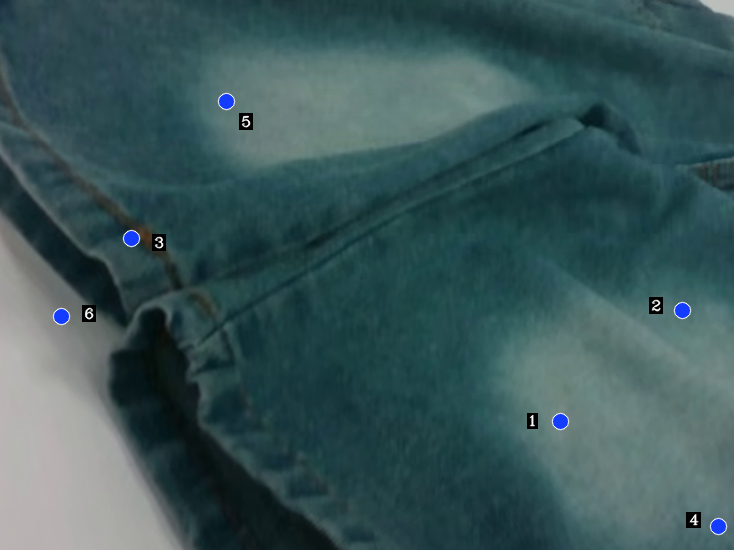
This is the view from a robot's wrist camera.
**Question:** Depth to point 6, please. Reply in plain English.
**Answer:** Seen from the camera, point 6 lies at a depth of 24 centimetres.

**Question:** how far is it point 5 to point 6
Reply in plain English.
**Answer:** Between point 5 and point 6, the distance is 12 centimetres.

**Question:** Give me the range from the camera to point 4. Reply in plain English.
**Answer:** The estimated depth of point 4 from the camera is 28 centimetres.

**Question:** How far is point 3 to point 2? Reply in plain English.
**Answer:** Measured point to point, point 3 and point 2 are 22 centimetres apart.

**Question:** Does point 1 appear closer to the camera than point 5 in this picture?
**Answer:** Yes.

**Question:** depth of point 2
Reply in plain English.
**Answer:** From the viewpoint of this photo, point 2 is 34 centimetres away.

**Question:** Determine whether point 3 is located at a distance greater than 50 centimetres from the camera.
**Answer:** No.

